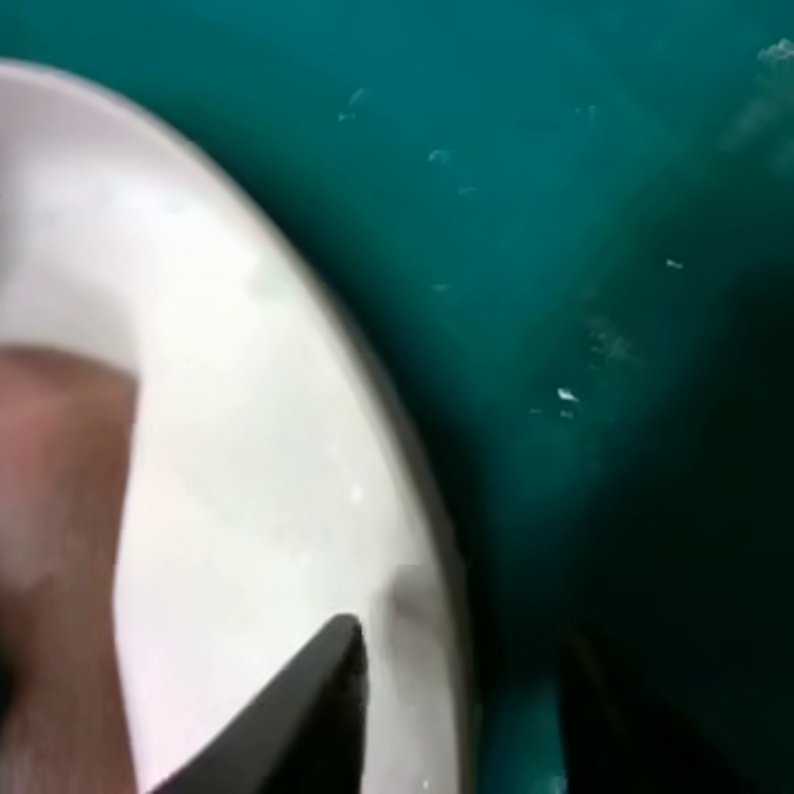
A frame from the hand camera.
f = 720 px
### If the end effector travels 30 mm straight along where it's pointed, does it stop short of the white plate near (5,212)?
yep

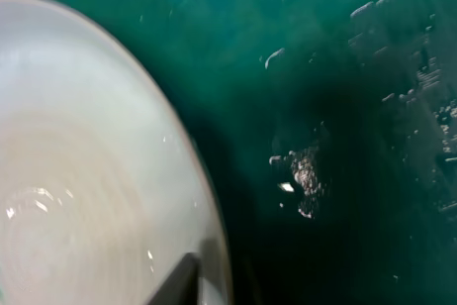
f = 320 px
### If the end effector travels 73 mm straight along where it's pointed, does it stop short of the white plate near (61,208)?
nope

